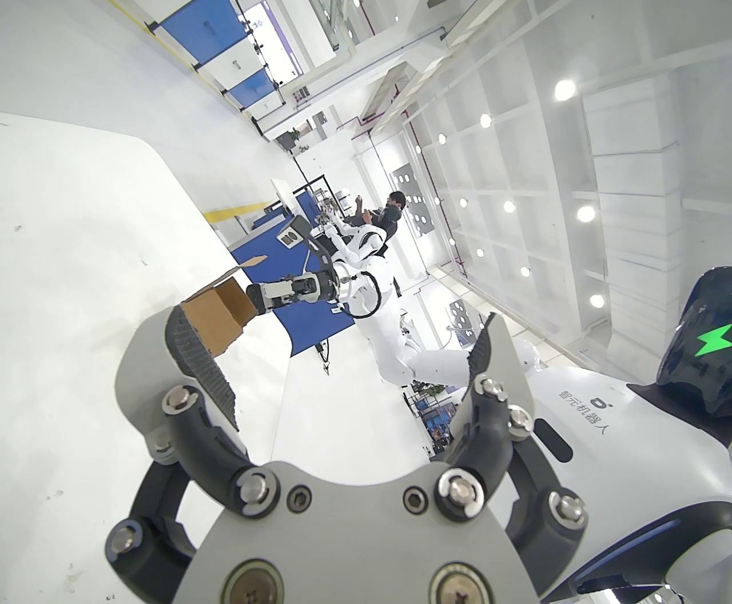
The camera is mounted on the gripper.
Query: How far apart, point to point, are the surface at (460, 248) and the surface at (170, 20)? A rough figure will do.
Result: 6.36 m
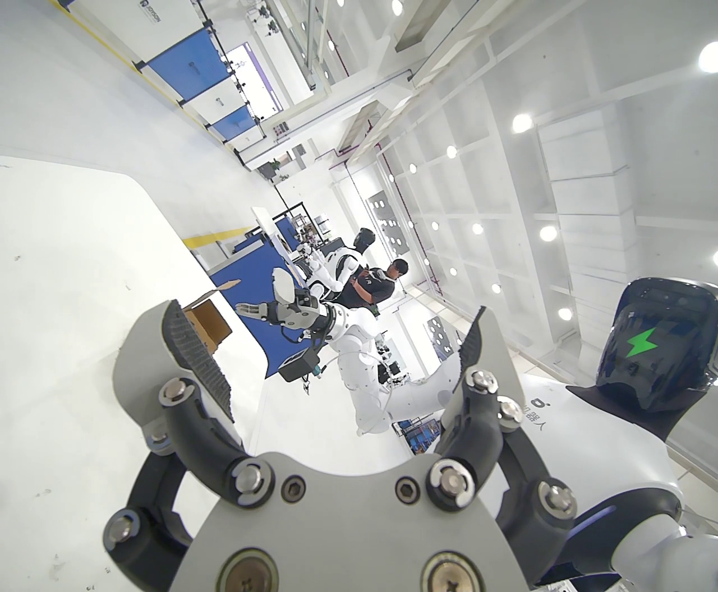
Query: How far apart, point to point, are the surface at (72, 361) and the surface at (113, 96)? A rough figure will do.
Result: 3.32 m
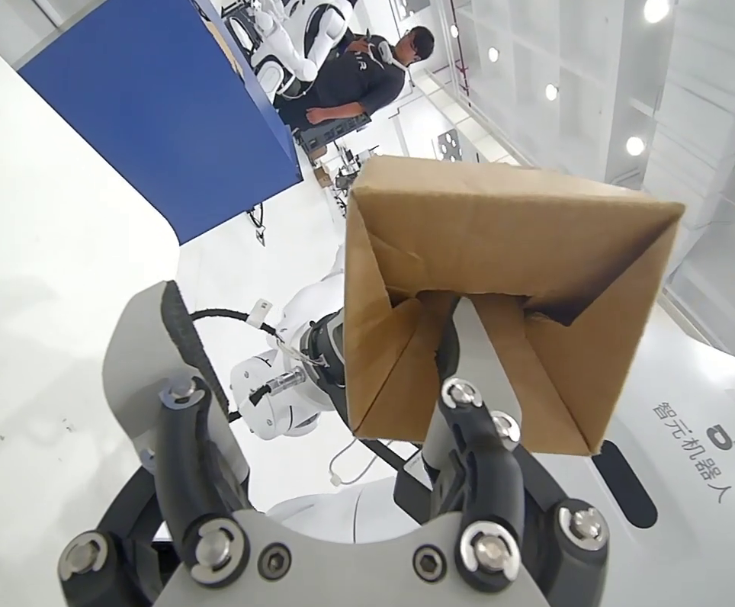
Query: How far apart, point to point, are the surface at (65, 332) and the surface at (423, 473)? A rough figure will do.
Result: 0.35 m
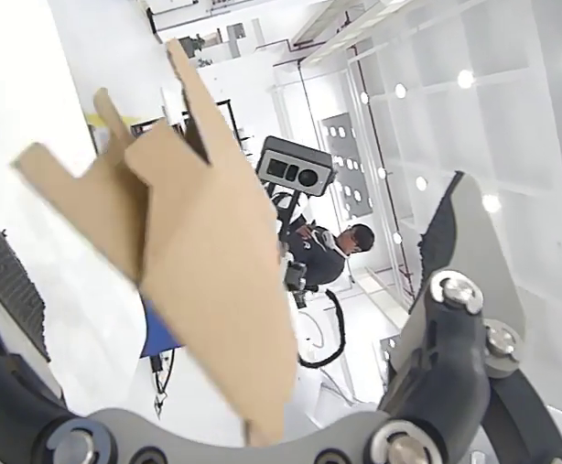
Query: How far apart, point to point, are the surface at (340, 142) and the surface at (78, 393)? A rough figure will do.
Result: 6.60 m
